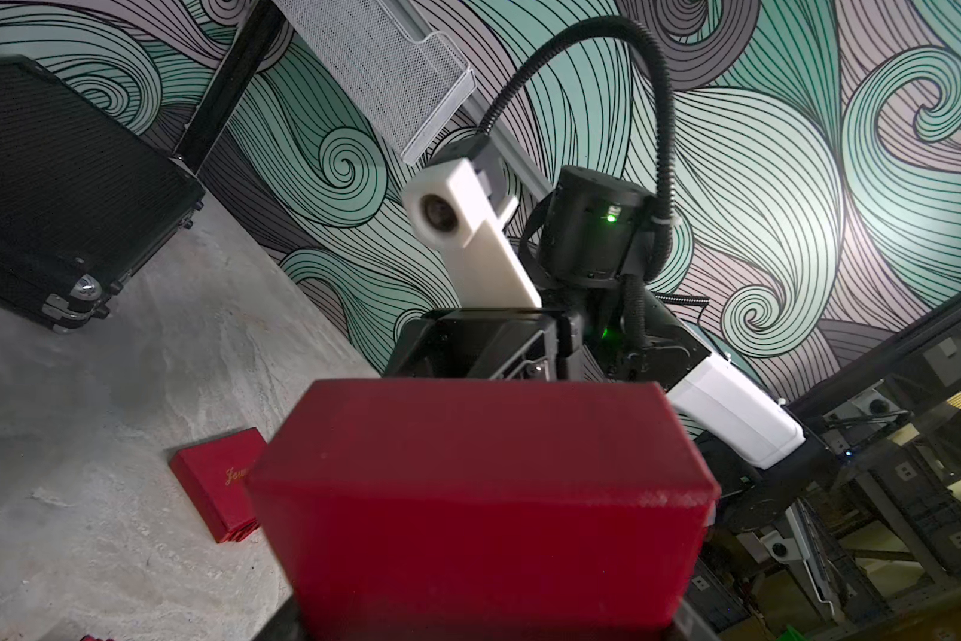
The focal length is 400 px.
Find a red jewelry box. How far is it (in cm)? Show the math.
Location: (210, 467)
Endpoints: (213, 440), (243, 538)
Apparent span = √((243 - 213)² + (538 - 440)²) = 102 px
Real span ≈ 9.2 cm
Depth = focal length · real span / apparent span = 400 · 9.2 / 102 = 36.1 cm
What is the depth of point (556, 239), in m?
0.272
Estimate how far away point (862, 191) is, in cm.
57.4
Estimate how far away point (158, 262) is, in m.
0.502
